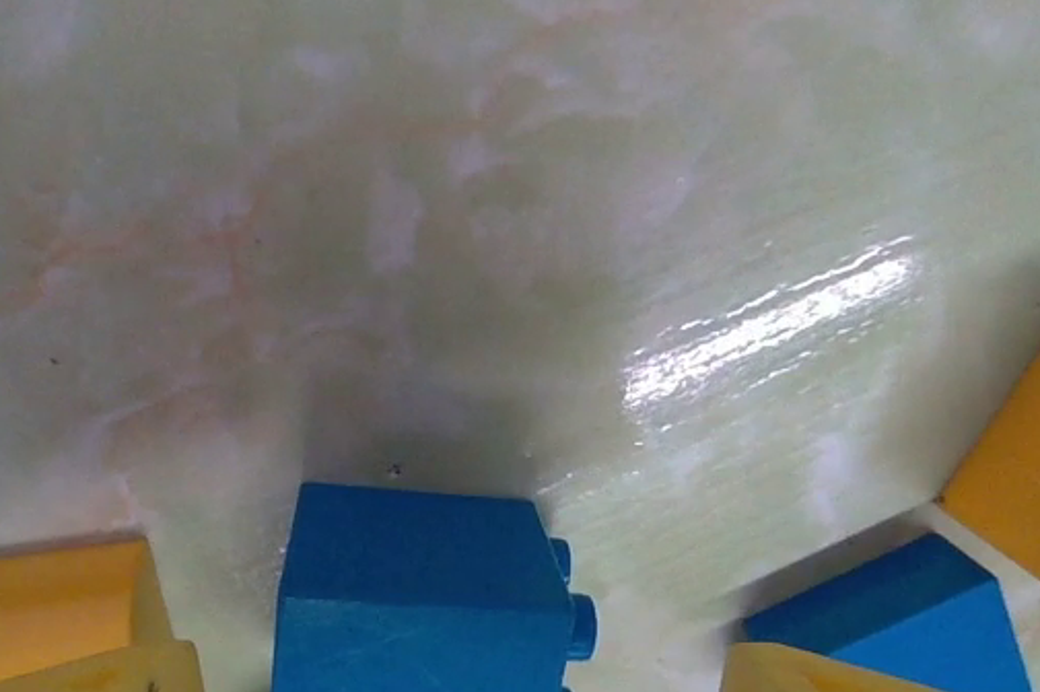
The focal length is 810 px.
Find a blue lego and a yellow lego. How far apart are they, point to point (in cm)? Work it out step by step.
Blue lego: pixel (412, 637), depth ~ 10.4 cm
Yellow lego: pixel (29, 606), depth ~ 12.2 cm
Difference in the image plane ~ 5.9 cm
Depth difference = 12.2 - 10.4 = 1.8 cm
Total distance = sqrt(difference in the image plane**2 + depth difference**2) = sqrt(5.9**2 + 1.8**2) = 6.2 cm
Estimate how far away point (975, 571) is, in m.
0.132
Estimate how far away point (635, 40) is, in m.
0.113
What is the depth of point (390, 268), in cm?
12.0
